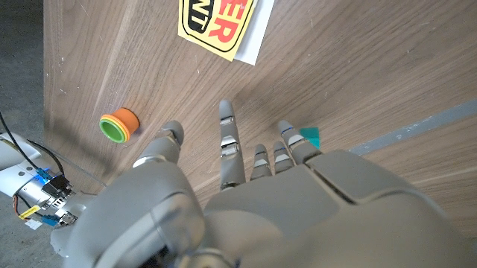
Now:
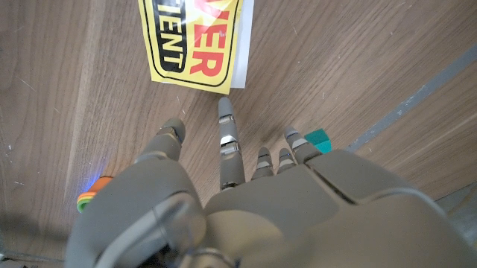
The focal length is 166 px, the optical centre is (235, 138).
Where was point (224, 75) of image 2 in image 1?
[233, 43]
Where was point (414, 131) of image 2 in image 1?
[410, 161]
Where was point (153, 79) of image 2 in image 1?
[179, 33]
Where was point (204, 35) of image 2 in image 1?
[229, 5]
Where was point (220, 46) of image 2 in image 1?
[237, 17]
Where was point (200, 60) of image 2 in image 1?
[219, 26]
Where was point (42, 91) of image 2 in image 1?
[94, 19]
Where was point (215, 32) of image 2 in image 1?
[237, 4]
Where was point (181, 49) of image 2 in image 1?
[207, 13]
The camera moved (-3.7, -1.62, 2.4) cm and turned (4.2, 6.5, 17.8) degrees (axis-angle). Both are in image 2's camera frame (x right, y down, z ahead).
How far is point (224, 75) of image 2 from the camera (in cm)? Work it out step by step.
In image 1: (233, 43)
Lens distortion: small, but non-square pixels can throw off triangulation
Depth ≈ 16.3 cm
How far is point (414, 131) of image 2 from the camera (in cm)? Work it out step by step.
In image 1: (410, 161)
Lens distortion: small
Corrected for the turn = (410, 161) rotated by (-4.2, -6.5, -17.8) degrees = (375, 124)
Shift in x = 375 - 414 = -39 px
Pixels from centre = 375 - 235 = 140 px
Depth = (focal length × move right - pixels from centre × move ahead) / shift = (166 × (-3.7) - 140 × 2.4) / (-39) = (-614.2 - 336) / (-39) = -950.2 / (-39) = 24.4 cm
